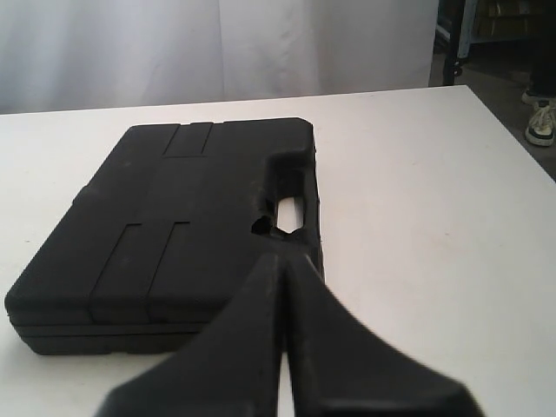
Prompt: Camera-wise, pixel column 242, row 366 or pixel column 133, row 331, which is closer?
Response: Pixel column 242, row 366

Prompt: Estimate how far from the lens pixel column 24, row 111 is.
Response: Around 82.4 cm

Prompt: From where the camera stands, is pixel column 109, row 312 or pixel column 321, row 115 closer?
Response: Pixel column 109, row 312

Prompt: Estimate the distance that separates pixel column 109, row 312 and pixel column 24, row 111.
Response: Around 69.4 cm

